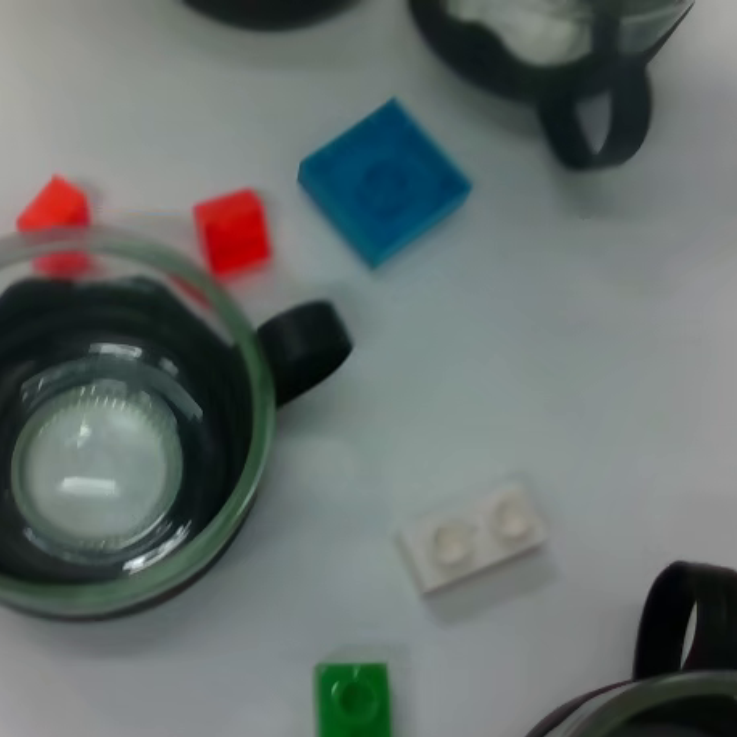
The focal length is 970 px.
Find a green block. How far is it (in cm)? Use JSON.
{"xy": [351, 692], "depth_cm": 21.2}
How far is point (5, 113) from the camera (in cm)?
25.5
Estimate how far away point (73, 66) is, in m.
0.26
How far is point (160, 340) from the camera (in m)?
0.22
